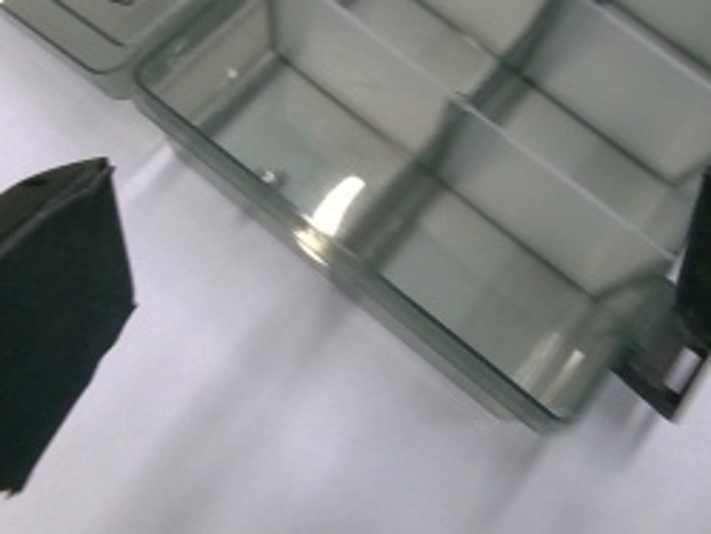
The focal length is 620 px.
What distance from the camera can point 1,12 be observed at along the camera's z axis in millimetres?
194

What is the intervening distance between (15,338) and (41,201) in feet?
0.058

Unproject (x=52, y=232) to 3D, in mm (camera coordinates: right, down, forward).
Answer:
(-36, -4, 74)

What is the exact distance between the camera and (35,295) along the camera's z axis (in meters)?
0.072

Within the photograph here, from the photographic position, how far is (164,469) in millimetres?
161

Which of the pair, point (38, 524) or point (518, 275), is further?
point (518, 275)

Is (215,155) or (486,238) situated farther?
(486,238)

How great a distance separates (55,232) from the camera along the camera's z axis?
0.075 meters

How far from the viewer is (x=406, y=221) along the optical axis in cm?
18.5

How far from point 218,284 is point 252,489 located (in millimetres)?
56

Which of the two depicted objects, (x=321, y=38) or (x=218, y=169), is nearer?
(x=218, y=169)

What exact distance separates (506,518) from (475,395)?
3.3cm

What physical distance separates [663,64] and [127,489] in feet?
0.588

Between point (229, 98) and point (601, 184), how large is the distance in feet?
0.393

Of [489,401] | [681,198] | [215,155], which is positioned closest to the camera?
[215,155]

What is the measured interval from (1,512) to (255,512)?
0.062 meters

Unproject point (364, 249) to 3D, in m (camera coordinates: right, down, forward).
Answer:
(0.003, -0.005, 0.182)

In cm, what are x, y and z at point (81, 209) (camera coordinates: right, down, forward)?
(-3.5, -0.7, 8.0)

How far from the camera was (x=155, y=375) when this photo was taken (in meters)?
0.168

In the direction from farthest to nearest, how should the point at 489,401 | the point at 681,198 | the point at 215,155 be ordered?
1. the point at 681,198
2. the point at 489,401
3. the point at 215,155

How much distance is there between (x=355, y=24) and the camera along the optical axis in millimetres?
157

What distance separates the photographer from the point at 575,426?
173 mm

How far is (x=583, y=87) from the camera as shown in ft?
0.617
